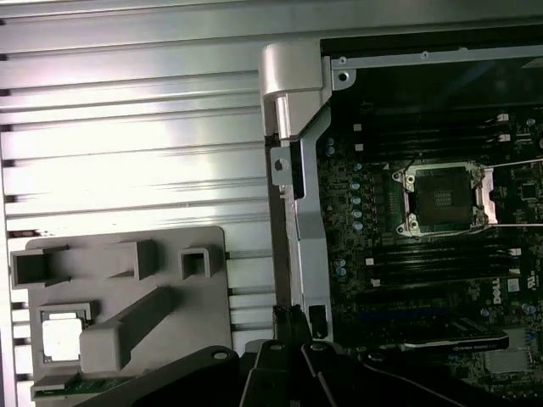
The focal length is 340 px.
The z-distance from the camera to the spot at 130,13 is 37.1 cm.
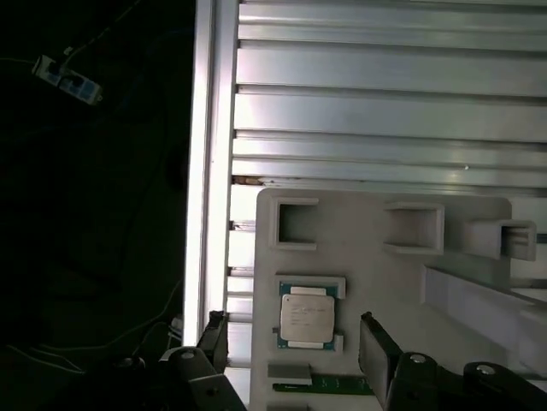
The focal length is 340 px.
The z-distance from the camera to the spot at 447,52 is 29.2 cm.
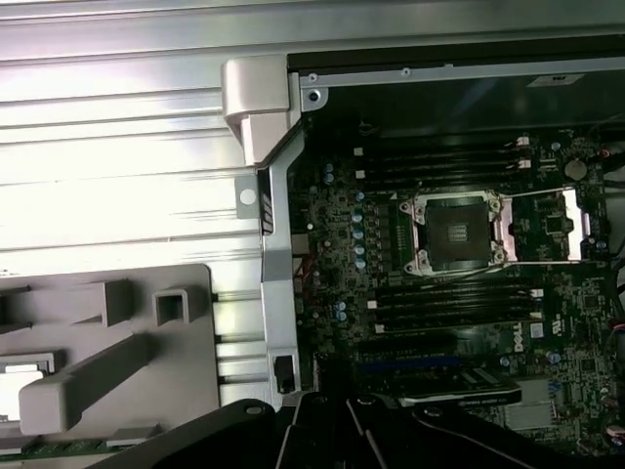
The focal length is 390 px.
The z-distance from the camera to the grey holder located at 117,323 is 34.0 cm.
